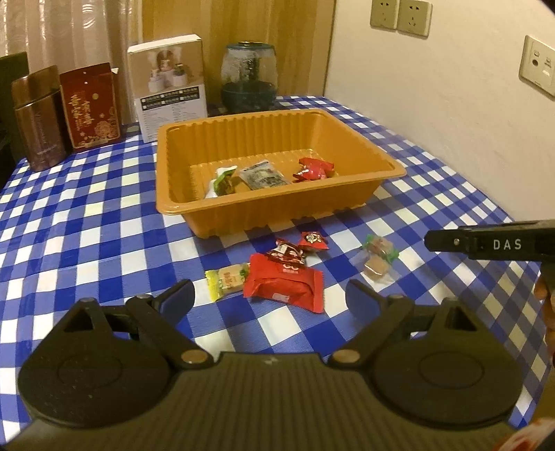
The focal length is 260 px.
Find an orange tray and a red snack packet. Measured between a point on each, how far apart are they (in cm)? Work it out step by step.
Orange tray: at (193, 149), depth ≈ 36.1 cm
Red snack packet: at (288, 284), depth ≈ 20.1 cm
Difference across the image ≈ 20.0 cm
Depth difference = 36.1 - 20.1 = 16.0 cm
Total distance = sqrt(difference across the image^2 + depth difference^2) = sqrt(20.0^2 + 16.0^2) = 25.6 cm
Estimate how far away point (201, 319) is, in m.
0.20
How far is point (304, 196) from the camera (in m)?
0.26
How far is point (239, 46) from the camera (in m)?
0.43
